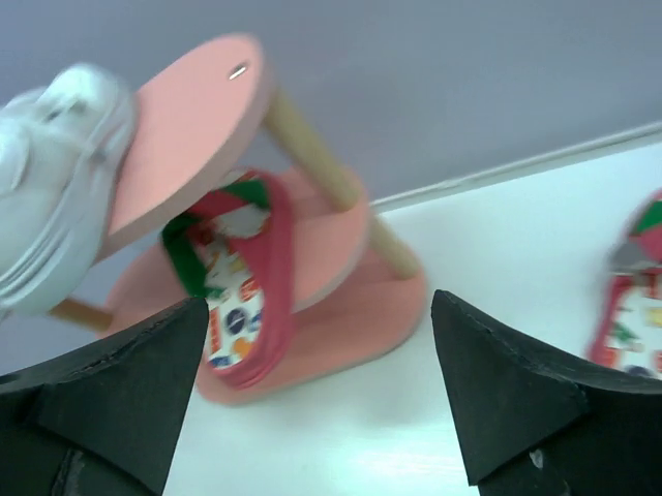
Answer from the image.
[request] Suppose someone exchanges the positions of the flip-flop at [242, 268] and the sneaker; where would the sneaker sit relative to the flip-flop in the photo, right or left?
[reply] right
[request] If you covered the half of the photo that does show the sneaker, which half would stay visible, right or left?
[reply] right
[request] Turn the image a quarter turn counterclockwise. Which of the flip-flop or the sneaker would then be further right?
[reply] the flip-flop
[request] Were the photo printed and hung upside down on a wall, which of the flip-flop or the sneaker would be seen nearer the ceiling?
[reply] the flip-flop
